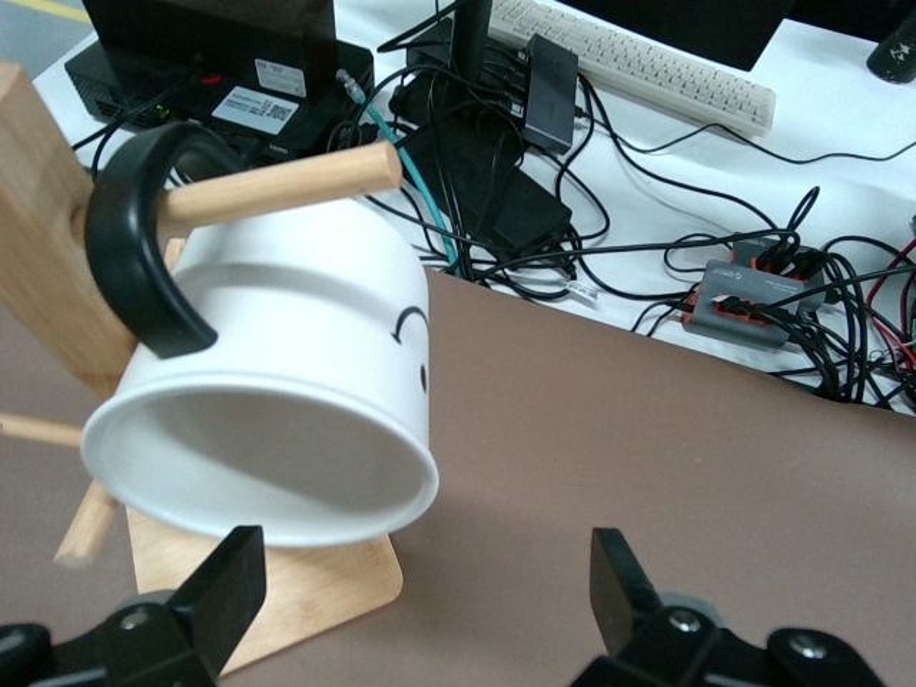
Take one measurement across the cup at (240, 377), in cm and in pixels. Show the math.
Actual span ≈ 8.0 cm
Endpoints: (121, 384), (427, 367)
Span in the image = √((427 − 121)² + (384 − 367)²) = 306 px
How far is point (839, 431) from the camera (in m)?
0.490
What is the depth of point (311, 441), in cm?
18.2
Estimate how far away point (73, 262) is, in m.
0.133
